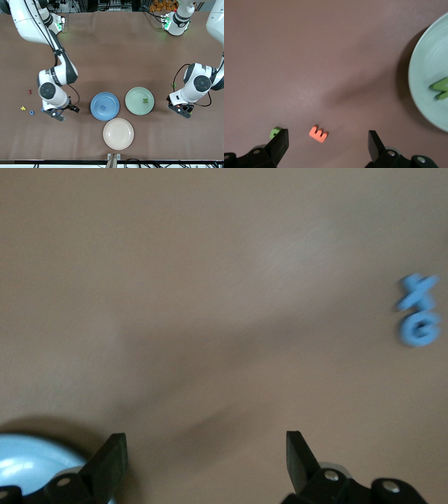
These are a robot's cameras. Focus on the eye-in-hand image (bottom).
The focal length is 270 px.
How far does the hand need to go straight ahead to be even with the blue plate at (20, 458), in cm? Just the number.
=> 8.5
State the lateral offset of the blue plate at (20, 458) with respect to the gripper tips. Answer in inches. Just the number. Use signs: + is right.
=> -7.2
